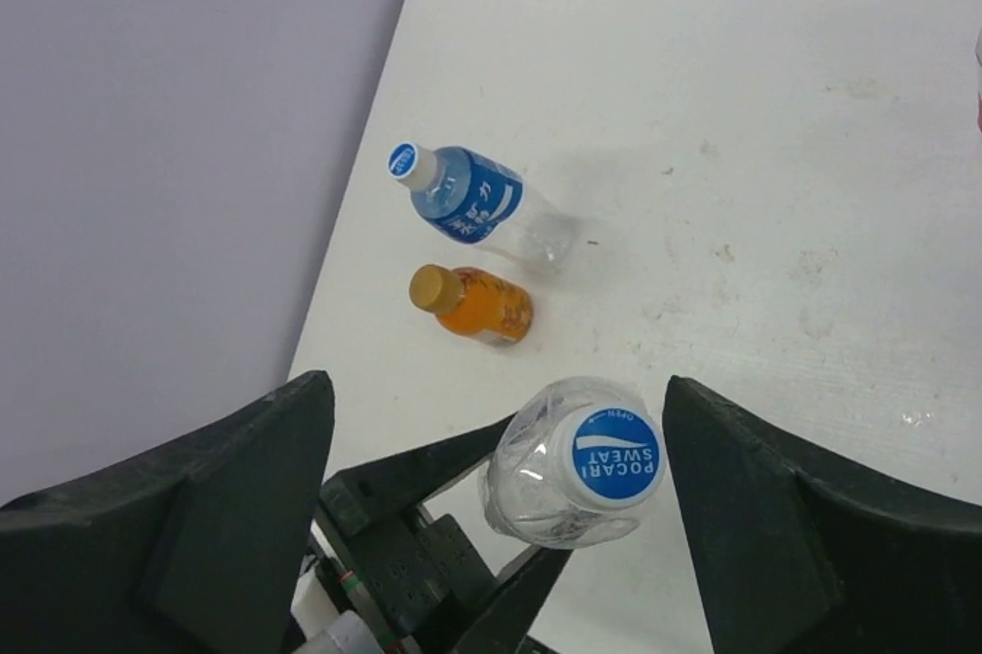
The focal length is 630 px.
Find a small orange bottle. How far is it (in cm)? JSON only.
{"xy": [480, 308], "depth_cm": 55.8}
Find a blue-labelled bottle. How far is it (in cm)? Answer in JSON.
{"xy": [473, 196], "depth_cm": 48.4}
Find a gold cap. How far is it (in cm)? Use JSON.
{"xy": [434, 282], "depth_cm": 53.4}
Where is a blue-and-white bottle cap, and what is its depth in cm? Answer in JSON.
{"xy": [610, 454], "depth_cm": 17.2}
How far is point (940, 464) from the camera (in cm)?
39.8
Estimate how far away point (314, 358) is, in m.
0.789
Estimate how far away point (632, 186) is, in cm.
58.3
